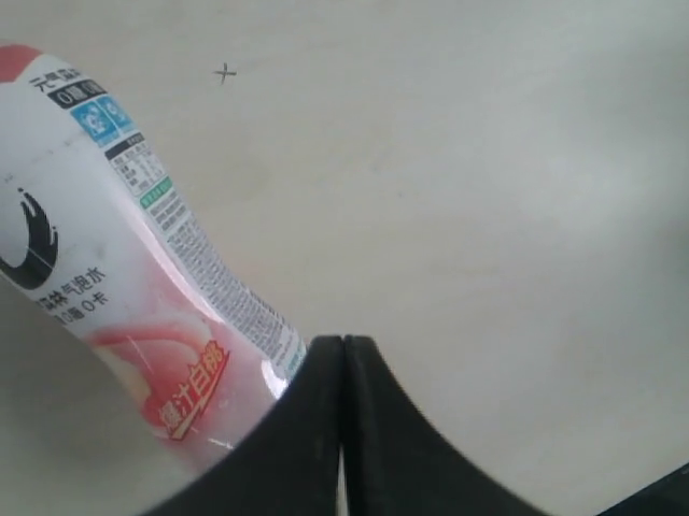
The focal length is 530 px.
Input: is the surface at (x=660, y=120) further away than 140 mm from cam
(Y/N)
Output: Y
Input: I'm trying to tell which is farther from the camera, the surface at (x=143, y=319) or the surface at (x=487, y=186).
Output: The surface at (x=487, y=186)
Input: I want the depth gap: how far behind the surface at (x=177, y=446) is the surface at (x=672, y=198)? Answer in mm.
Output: 160 mm
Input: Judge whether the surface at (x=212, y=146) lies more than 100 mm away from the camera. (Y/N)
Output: Y
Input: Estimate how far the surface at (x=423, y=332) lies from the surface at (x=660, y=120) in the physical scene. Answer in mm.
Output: 210 mm
